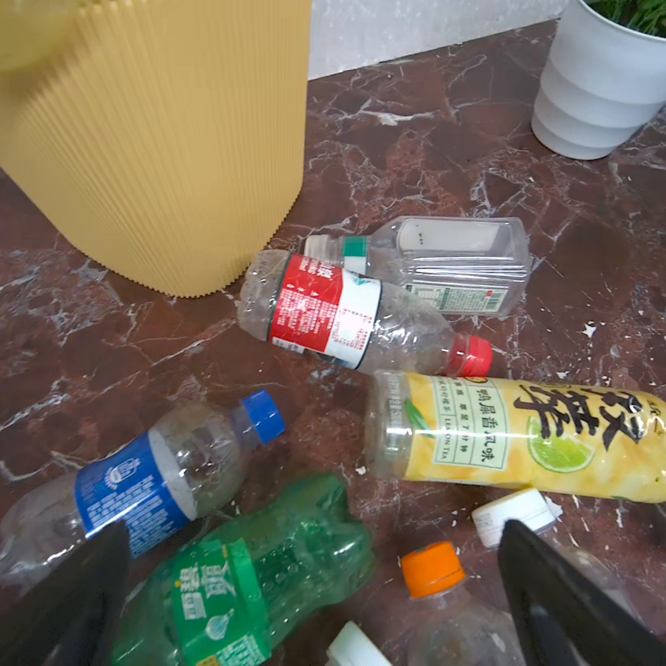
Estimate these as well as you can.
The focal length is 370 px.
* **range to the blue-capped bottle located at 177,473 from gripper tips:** 13 cm
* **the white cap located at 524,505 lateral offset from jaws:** right: 12 cm
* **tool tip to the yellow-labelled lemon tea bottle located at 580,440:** 19 cm
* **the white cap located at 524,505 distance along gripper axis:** 8 cm
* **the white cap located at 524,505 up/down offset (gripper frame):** down: 8 cm
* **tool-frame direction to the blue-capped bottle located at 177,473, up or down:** down
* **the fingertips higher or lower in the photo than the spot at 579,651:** higher
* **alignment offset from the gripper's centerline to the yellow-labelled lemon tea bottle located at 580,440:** right: 15 cm, down: 6 cm
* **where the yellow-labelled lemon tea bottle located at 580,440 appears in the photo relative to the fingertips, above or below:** above
